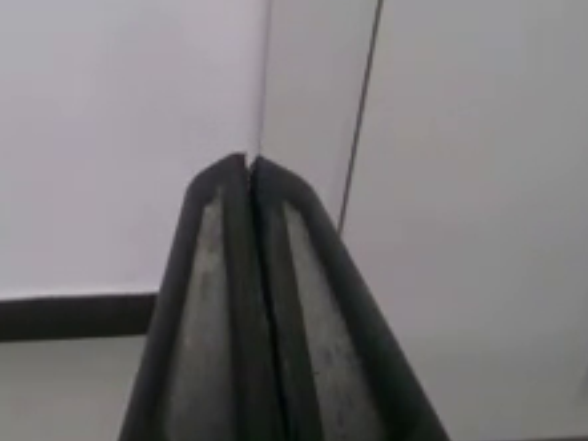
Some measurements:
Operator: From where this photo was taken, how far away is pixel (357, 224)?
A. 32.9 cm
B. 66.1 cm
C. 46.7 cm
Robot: B.
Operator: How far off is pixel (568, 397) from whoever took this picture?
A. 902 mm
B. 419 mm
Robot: A.
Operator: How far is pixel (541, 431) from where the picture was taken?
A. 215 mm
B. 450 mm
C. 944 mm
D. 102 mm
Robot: C.
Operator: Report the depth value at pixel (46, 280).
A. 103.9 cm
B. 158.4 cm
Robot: A.
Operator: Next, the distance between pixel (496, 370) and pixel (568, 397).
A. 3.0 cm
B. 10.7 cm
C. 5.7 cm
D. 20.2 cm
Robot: B.
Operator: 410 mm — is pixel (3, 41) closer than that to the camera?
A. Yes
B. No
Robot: B.
